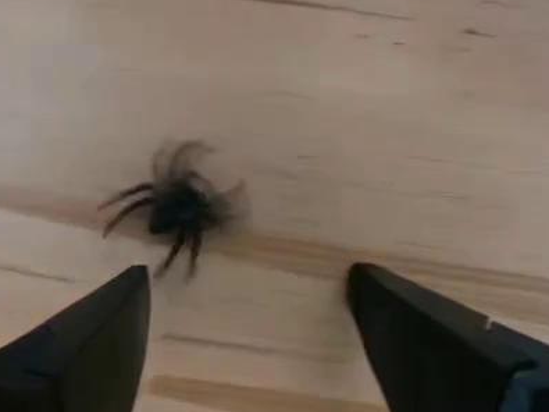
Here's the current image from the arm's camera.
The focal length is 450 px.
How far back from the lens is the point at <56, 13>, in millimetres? 96
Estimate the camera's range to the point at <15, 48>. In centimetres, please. 9.8
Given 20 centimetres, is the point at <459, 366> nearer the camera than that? Yes.
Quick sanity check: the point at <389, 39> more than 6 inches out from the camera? No.
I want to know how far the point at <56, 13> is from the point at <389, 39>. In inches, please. 2.9
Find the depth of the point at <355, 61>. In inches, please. 4.0
